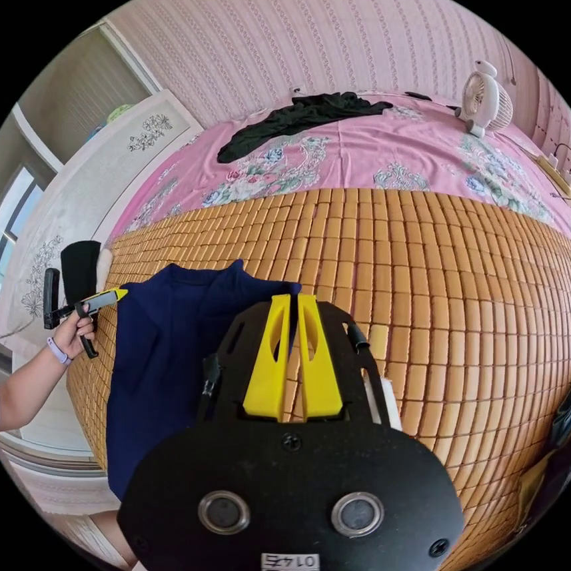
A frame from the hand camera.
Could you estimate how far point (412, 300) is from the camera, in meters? 0.209 meters.
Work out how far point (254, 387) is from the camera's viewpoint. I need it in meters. 0.063 meters.
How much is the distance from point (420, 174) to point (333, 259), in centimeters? 29.8 centimeters.
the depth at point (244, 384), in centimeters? 6.4 centimeters.
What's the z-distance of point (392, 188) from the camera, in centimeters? 30.4 centimeters.
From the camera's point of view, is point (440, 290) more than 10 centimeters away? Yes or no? Yes.
